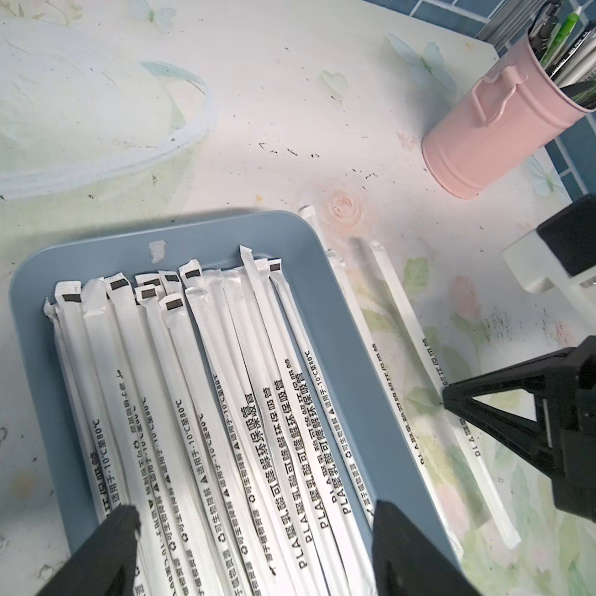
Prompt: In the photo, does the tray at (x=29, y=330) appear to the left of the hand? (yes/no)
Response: Yes

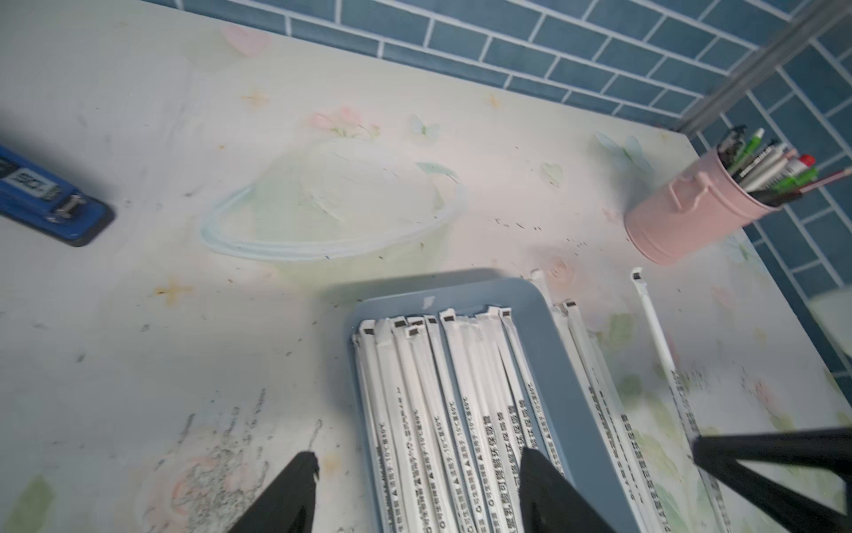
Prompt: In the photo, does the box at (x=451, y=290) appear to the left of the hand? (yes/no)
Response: No

